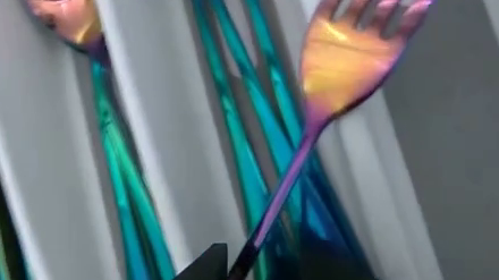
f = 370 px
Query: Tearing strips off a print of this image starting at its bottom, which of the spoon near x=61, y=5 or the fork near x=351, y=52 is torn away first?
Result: the fork
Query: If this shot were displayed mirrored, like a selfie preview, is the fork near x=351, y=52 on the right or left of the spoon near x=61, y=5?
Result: left
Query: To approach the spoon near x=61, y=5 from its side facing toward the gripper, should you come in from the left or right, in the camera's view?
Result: right
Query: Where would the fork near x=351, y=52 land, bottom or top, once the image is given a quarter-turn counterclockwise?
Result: top
